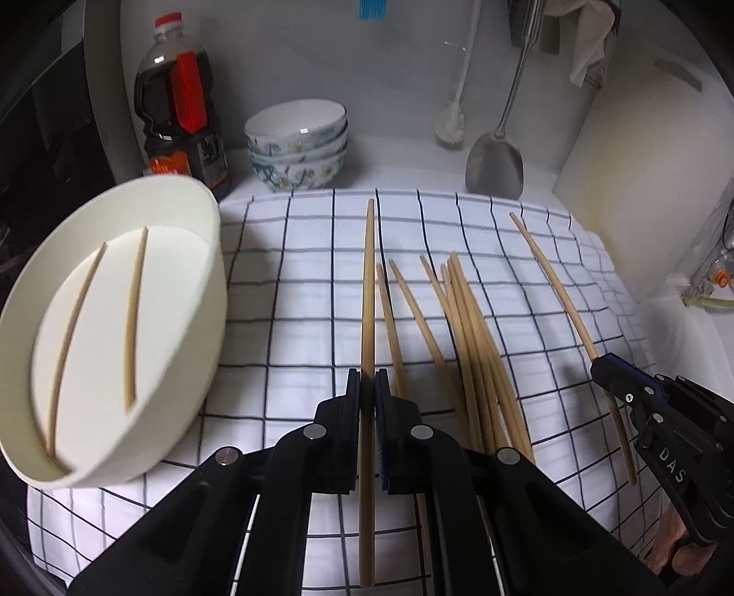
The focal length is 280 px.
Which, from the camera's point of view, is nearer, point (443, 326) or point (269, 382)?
point (269, 382)

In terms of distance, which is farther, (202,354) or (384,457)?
(202,354)

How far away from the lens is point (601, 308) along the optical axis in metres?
0.25

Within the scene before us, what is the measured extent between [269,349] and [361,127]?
32.3 cm

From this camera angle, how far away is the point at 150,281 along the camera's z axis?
0.19 metres

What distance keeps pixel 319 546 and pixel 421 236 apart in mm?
283

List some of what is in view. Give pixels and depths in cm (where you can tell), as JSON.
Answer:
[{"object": "white checked cloth", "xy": [298, 294], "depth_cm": 22.9}, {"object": "pale cutting board", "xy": [642, 151]}, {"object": "cream oval tray", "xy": [202, 294], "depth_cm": 12.4}, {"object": "metal spatula", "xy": [496, 160], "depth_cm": 29.8}, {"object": "dark sauce bottle", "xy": [181, 119], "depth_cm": 20.1}, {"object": "white brush", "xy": [452, 123], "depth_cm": 32.3}]

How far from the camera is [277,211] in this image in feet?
0.89

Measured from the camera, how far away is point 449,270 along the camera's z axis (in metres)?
0.26

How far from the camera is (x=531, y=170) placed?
0.40 m

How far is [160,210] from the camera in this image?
220 mm

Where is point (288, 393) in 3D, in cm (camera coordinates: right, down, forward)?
(-5.3, 5.9, 18.1)

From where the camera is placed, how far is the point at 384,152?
36.7 centimetres

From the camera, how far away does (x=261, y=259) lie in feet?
0.81

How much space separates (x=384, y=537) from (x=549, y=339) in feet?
0.72

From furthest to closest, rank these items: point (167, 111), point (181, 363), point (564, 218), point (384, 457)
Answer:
point (564, 218), point (167, 111), point (181, 363), point (384, 457)

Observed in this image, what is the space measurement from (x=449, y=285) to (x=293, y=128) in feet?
0.83

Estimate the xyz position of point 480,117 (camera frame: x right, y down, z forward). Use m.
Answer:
(0.169, -0.280, 0.323)
